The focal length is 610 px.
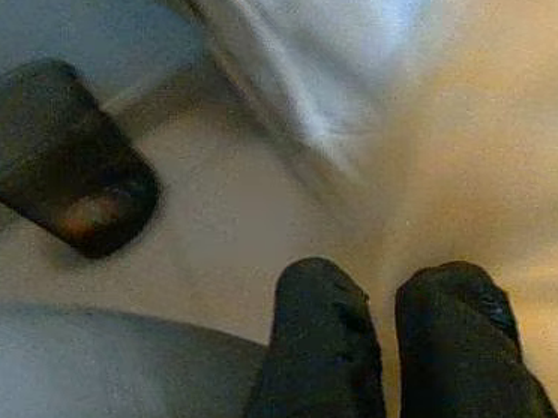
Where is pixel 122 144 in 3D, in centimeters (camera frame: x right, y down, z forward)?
(-23.8, -9.8, 96.0)

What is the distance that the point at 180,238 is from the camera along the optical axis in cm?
92.2

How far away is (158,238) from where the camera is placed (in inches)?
37.15

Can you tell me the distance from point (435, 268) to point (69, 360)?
0.19 meters

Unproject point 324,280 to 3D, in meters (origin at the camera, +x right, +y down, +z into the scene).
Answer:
(0.007, 0.010, 0.086)

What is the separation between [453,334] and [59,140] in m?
0.90

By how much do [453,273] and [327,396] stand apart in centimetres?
3.5

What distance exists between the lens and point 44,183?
91.7 centimetres

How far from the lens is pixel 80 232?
3.218ft

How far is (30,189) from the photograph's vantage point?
0.92 m

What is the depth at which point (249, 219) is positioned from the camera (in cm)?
88.4

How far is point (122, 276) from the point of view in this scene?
3.075 ft

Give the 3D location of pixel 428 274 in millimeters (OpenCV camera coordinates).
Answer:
(22, 10, 89)

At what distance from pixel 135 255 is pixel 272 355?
0.91 meters

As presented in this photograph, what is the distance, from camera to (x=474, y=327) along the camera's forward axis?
7.3cm

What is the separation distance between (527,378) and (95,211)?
3.095 feet

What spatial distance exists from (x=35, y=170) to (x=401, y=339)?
0.90 meters

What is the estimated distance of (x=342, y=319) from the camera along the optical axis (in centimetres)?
7.5
